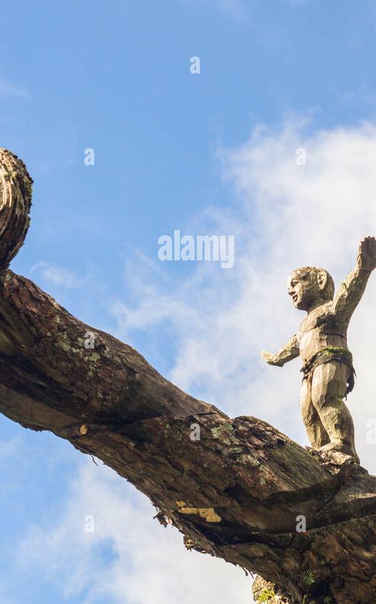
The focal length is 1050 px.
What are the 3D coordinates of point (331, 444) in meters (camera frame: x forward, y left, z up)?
(12.02, -1.65, -1.63)

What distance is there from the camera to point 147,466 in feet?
34.5

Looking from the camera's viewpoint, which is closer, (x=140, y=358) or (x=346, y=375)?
(x=140, y=358)

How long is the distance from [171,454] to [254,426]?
101 cm

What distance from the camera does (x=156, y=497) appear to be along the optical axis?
10.9m

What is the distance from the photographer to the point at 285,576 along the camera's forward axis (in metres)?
11.1

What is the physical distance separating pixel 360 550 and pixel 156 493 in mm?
2158

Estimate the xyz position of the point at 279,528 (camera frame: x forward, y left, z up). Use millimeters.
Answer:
(10750, -929, -2315)

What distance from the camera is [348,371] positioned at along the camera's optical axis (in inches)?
501

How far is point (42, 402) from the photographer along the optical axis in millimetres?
10078

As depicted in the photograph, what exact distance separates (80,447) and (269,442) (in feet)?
6.35

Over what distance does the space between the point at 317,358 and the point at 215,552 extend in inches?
113

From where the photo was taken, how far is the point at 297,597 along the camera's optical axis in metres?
11.2

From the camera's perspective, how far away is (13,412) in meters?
10.2

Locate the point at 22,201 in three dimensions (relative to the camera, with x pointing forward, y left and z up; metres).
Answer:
(9.26, 1.46, 0.89)

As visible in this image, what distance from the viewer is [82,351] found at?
9.96 m

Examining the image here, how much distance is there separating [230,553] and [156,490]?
3.49 feet

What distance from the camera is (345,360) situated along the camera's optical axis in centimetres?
1274

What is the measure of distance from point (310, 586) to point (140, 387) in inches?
111
